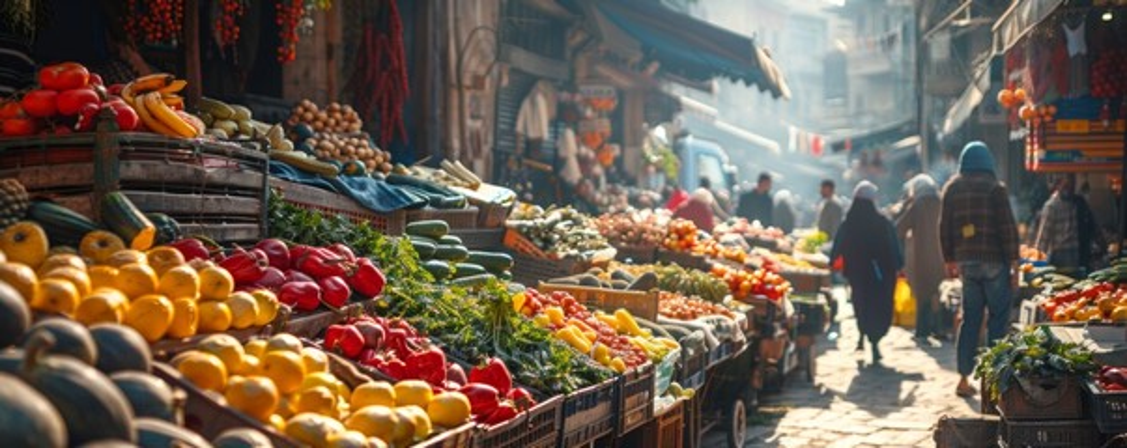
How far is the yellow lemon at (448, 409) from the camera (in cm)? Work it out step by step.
Edges: (426, 409), (471, 409)
Actual size ≈ 17.5 cm
Size in the image = 471 − 426 = 45 px
Focal length ≈ 1450 px
Distance from the camera = focal length × actual size / size in the image = 1450 × 17.5 / 45 = 563.9 cm
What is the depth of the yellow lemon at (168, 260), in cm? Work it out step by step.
Edges: (149, 265), (180, 251)
Actual size ≈ 13.6 cm
Size in the image = √((180 − 149)² + (265 − 251)²) = 34 px
Distance from the camera = focal length × actual size / size in the image = 1450 × 13.6 / 34 = 580.0 cm
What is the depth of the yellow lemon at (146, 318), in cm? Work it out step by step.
Edges: (165, 296), (138, 332)
Actual size ≈ 15.8 cm
Size in the image = √((165 − 138)² + (332 − 296)²) = 45 px
Distance from the camera = focal length × actual size / size in the image = 1450 × 15.8 / 45 = 509.1 cm
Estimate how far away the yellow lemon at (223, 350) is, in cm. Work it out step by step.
Edges: (199, 340), (239, 366)
Actual size ≈ 16.7 cm
Size in the image = √((239 − 199)² + (366 − 340)²) = 48 px
Distance from the camera = focal length × actual size / size in the image = 1450 × 16.7 / 48 = 504.5 cm
